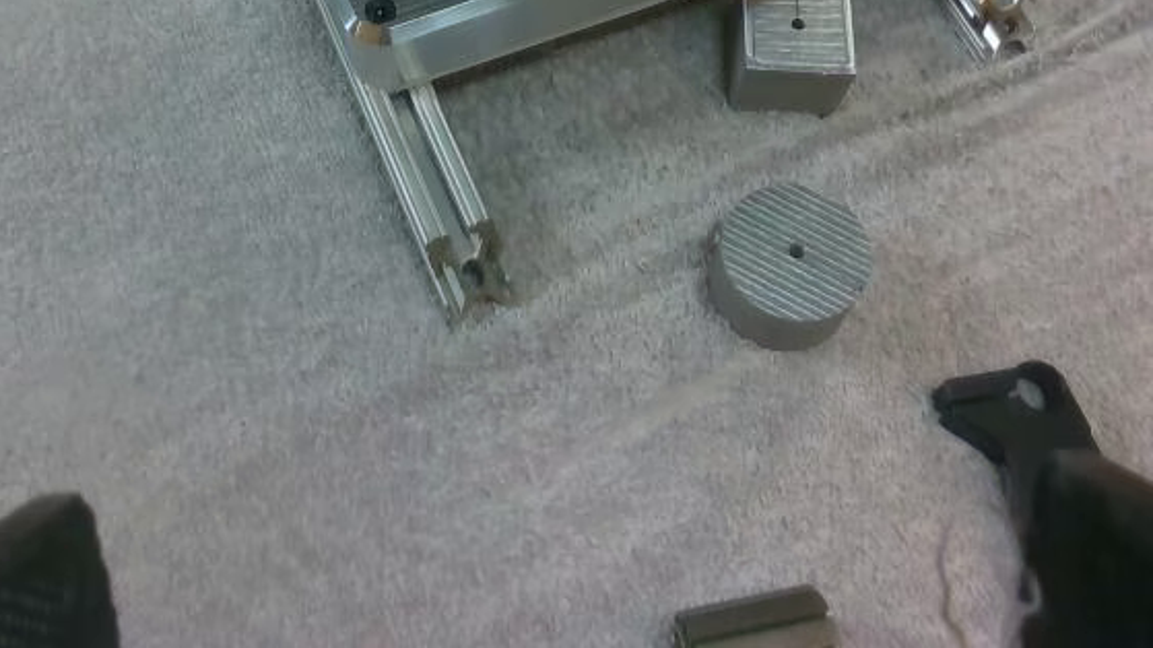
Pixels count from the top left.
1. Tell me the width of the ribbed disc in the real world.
0.051 metres
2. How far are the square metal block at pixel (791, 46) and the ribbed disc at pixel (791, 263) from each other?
0.082 metres
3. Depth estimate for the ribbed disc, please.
0.407 metres
